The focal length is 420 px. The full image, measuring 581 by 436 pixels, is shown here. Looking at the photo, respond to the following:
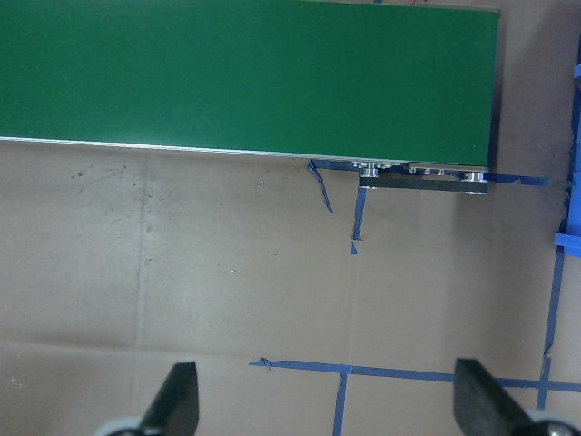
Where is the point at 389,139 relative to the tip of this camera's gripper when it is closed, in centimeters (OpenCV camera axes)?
(8.2, -13.5, 25.6)

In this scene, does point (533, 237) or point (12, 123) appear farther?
point (533, 237)

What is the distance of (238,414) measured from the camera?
50.9 centimetres

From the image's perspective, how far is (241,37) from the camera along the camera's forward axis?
0.414m

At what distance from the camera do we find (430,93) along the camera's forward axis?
0.414 metres

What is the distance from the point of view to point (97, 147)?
0.491 meters

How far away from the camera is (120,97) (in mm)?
418

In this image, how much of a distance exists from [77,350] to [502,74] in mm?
598

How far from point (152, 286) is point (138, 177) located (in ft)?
0.427

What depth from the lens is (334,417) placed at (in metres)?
0.508

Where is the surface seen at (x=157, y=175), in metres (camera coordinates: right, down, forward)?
(-0.162, -0.046, 0.492)

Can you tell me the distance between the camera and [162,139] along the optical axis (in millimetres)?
419

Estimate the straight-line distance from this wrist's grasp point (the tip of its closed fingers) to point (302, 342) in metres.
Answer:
0.356

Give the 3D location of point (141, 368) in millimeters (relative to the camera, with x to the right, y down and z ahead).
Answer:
(-187, 185, 507)

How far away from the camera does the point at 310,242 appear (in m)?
0.495

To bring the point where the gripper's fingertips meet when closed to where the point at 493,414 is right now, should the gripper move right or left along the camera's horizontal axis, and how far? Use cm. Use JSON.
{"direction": "right", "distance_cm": 4.5}

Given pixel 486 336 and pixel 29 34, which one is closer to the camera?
pixel 29 34

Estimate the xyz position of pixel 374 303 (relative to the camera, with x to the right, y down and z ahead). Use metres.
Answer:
(0.093, 0.105, 0.499)

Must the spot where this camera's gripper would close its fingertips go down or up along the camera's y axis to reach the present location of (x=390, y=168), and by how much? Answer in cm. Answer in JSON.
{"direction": "up", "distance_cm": 10.9}

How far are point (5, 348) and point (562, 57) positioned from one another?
29.26 inches

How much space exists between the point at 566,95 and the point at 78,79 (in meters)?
0.531

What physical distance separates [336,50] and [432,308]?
311 mm

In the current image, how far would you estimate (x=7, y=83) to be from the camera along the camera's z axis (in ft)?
1.366

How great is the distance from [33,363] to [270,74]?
0.446 m

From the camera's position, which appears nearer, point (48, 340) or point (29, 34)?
point (29, 34)
